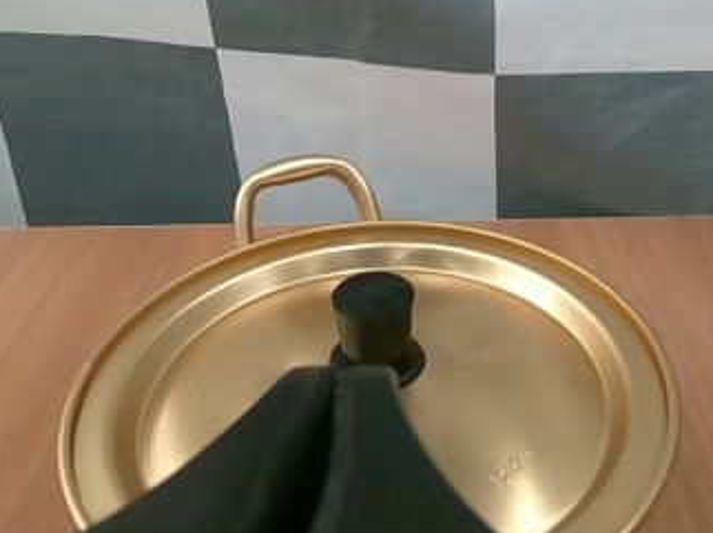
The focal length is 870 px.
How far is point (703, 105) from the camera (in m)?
0.459
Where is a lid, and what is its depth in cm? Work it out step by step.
Location: (528, 385)
Edges: (117, 333), (676, 395)
Size in the image = √((676 - 117)² + (395 - 333)²) = 562 px
True size ≈ 16.6 cm
Distance from the camera = focal length · true size / size in the image = 870 · 16.6 / 562 = 25.7 cm
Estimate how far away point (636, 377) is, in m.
0.243
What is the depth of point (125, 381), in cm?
24.8
